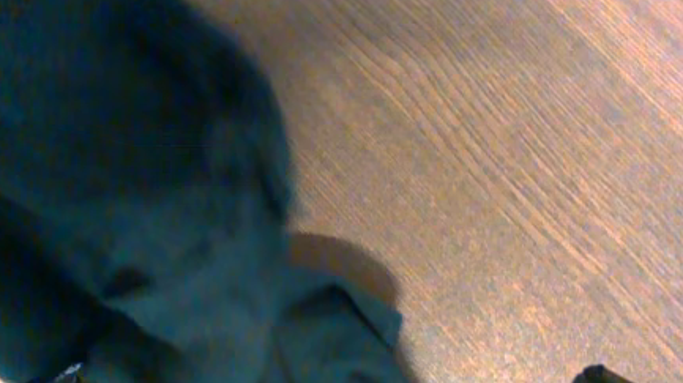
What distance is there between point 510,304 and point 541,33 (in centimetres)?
15.3

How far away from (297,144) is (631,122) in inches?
7.28

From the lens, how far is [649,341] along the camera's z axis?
26.4 cm

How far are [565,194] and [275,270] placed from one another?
159 millimetres

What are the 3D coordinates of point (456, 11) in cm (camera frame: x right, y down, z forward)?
(6.5, -10.1, 29.2)

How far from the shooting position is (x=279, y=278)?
0.26 meters

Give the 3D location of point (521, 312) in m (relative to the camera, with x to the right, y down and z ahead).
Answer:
(0.092, 0.063, 0.263)

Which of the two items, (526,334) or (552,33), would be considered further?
(552,33)

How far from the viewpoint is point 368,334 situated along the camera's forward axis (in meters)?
0.26

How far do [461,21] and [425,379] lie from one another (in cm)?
19.5

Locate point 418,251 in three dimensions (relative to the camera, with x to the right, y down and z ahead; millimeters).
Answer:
(40, 31, 266)

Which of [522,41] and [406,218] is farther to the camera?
[522,41]

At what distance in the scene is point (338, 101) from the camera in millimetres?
279

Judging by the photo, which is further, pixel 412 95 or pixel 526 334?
pixel 412 95

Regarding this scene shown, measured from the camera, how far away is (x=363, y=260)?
0.26 meters

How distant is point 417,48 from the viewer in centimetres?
28.7

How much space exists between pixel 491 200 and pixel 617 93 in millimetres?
97

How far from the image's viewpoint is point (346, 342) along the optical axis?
0.834 feet

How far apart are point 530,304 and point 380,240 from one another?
0.276 ft

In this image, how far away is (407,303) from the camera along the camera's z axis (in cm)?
26.1

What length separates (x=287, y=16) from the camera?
0.29 meters
